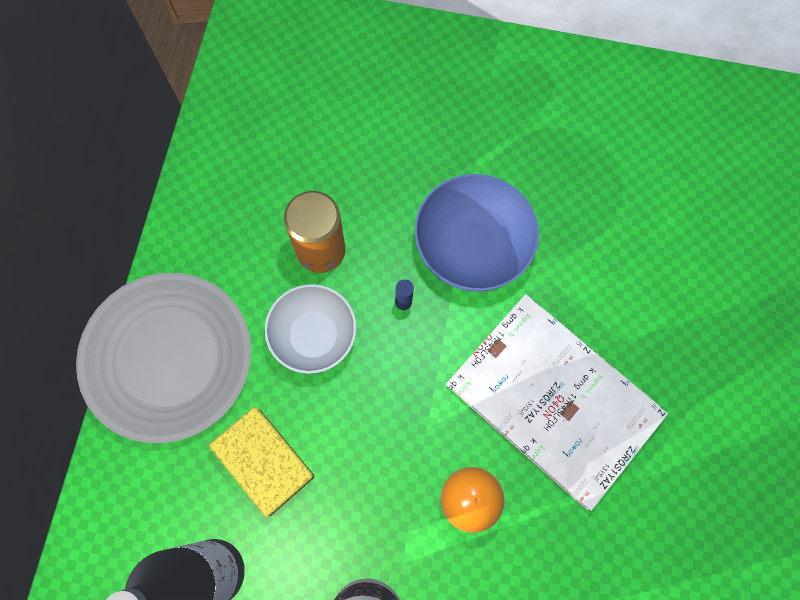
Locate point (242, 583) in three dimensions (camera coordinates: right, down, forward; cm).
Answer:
(-18.5, 33.3, 84.0)

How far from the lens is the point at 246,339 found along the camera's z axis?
0.897m

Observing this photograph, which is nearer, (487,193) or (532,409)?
(532,409)

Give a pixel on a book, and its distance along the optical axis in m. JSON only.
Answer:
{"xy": [557, 401], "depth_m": 0.888}

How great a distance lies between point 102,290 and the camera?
4.396 feet

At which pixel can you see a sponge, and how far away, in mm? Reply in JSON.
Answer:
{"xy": [261, 461], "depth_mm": 849}

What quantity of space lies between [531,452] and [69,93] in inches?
34.18

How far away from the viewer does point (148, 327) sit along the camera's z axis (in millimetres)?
916

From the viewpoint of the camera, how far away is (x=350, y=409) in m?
0.897

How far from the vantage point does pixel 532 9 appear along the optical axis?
3.338 ft

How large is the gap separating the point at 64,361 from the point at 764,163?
1.162 m

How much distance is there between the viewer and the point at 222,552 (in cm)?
78.0

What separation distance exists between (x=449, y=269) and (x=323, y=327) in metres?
0.181

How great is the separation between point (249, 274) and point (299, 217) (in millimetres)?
149

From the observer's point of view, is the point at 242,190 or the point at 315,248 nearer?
the point at 315,248

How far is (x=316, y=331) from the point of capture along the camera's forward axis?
3.014ft

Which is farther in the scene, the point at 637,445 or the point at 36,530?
the point at 36,530

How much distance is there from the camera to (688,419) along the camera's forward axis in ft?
2.956

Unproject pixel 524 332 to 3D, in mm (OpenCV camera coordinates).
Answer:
(159, 41, 911)
